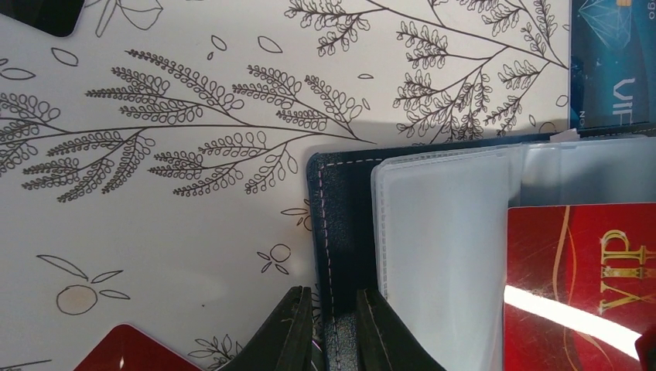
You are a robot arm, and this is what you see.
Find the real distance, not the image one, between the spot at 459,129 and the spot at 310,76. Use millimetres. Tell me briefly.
Best guess: 54 millimeters.
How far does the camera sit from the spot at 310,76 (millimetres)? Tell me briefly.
That's 95 millimeters.
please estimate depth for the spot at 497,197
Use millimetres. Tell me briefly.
106 millimeters, roughly.
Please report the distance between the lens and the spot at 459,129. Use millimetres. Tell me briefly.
113 millimeters or so.
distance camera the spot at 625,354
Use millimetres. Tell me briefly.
Its depth is about 112 millimeters.
